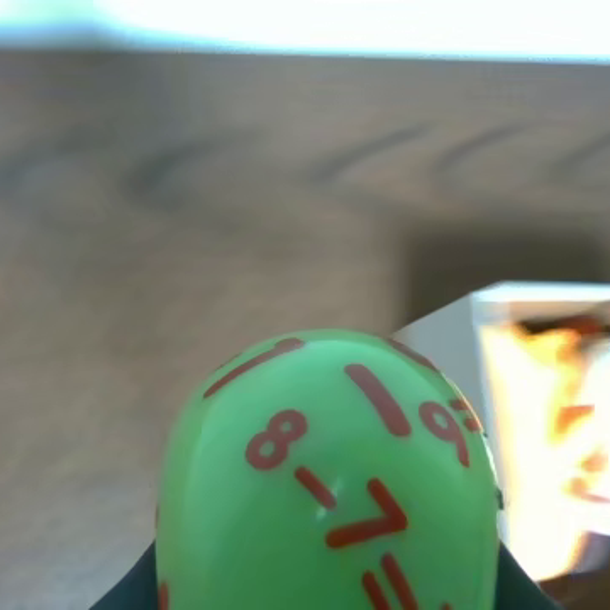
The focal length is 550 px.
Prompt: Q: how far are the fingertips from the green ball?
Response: 3.5 cm.

